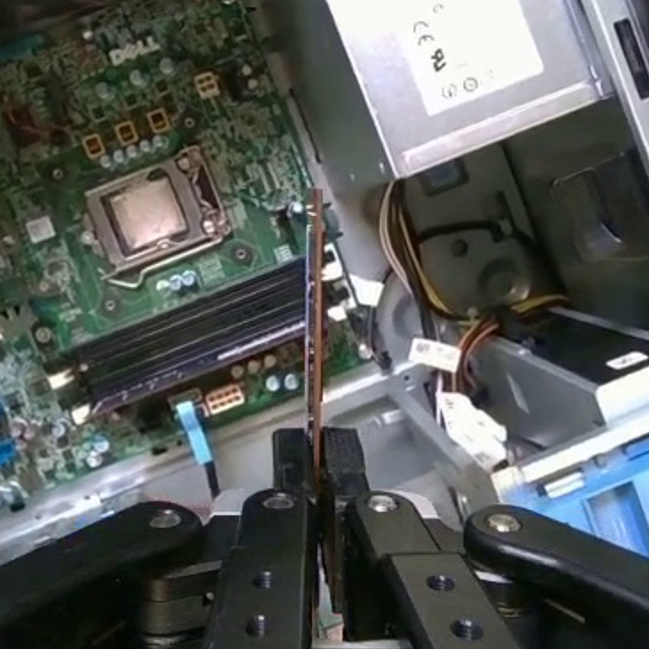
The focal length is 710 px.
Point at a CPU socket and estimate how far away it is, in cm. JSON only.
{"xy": [156, 214], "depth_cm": 37.2}
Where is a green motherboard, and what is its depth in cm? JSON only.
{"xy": [107, 161], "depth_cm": 36.8}
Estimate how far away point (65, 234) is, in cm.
37.5
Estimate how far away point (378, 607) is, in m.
0.10
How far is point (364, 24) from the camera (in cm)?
23.5
